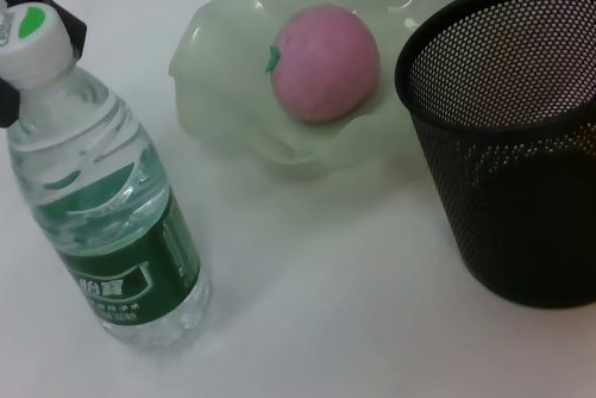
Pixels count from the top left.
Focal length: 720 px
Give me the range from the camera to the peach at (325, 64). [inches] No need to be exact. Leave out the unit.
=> 15
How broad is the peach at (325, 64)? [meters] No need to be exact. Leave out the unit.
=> 0.06
